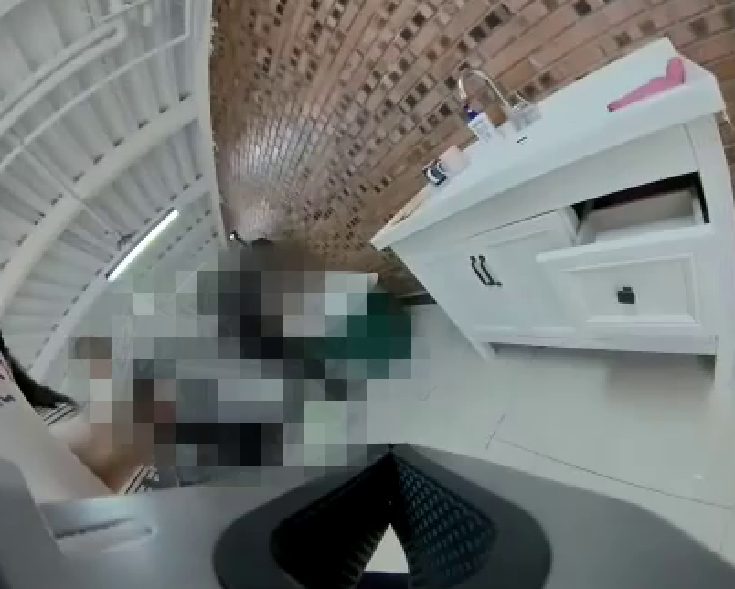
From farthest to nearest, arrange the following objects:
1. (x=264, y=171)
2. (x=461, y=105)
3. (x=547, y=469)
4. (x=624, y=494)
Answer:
(x=264, y=171)
(x=461, y=105)
(x=547, y=469)
(x=624, y=494)

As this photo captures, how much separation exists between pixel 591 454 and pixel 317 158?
234.6 cm

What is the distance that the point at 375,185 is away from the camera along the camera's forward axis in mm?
1817

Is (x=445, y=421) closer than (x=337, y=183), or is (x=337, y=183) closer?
(x=445, y=421)

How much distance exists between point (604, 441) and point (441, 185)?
1.188m

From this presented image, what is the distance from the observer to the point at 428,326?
6.962ft

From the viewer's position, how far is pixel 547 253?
640mm

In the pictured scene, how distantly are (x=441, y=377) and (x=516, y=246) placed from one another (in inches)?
41.15

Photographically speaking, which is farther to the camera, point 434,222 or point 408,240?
point 408,240

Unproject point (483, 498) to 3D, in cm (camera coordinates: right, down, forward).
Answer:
(3.3, 5.9, 6.4)

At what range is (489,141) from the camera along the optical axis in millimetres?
963

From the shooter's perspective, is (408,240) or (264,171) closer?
(408,240)

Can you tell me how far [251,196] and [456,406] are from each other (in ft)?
11.912

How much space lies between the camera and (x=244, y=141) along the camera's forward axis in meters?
2.595

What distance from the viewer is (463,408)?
4.018ft

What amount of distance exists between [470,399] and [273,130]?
8.038 feet

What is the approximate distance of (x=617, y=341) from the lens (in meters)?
0.635

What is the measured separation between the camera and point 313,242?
10.812 feet

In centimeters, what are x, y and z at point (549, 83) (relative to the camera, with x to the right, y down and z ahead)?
(60.6, -75.7, 71.5)

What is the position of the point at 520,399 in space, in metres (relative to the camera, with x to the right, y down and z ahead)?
(0.639, 0.442, 1.003)

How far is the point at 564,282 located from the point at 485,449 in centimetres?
74.1

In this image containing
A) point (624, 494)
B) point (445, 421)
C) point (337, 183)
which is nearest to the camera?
point (624, 494)

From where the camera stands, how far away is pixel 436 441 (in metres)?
1.194
